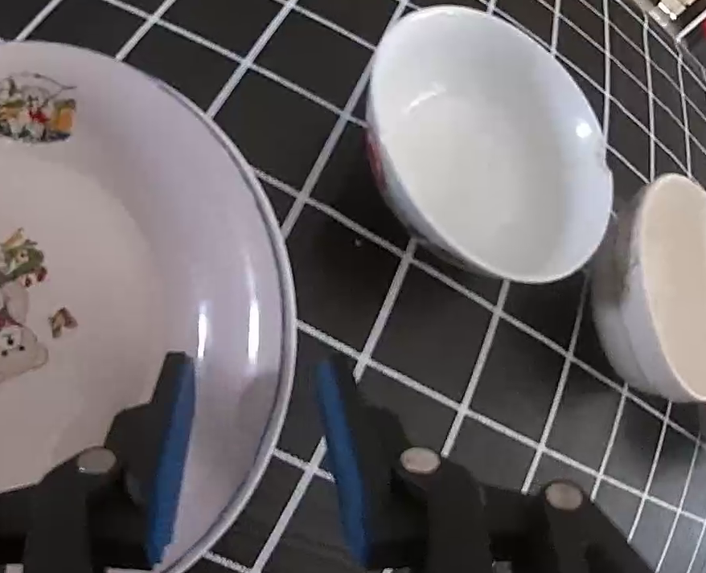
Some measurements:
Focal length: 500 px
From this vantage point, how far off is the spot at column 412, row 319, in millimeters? That's 191 mm.
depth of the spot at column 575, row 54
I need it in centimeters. 28.3 cm.
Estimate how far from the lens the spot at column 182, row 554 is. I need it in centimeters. 12.5 cm or so.
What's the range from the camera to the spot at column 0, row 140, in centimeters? It's 13.4 cm away.
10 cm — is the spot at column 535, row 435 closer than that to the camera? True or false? False.
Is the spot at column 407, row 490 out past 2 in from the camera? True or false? True.
